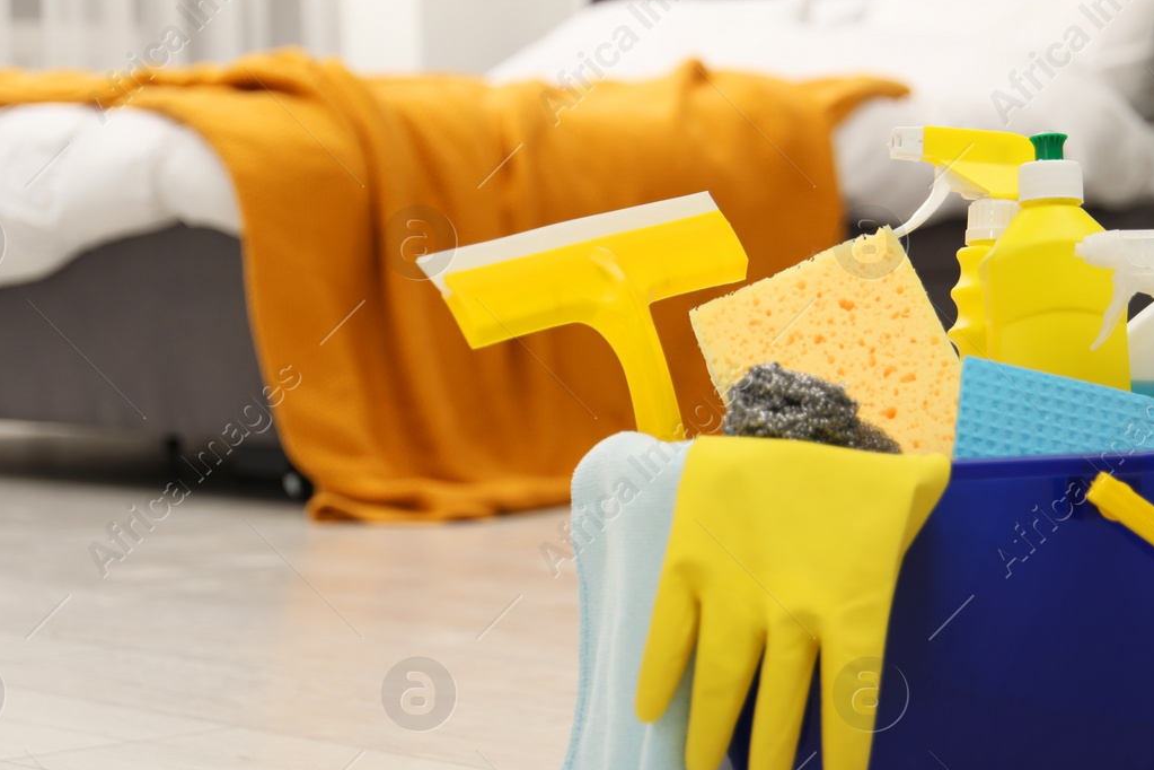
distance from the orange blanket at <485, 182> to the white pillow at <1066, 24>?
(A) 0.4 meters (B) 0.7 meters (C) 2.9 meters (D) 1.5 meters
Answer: D
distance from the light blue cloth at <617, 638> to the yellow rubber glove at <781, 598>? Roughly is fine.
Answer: 0.1 meters
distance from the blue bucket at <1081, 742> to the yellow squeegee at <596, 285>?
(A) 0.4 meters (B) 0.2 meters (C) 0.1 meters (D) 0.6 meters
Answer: A
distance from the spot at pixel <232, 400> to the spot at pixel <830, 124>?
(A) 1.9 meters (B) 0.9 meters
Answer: B
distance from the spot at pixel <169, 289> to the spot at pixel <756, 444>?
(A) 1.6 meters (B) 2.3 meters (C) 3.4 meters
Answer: B
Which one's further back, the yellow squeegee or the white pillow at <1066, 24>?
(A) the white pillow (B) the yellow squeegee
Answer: A
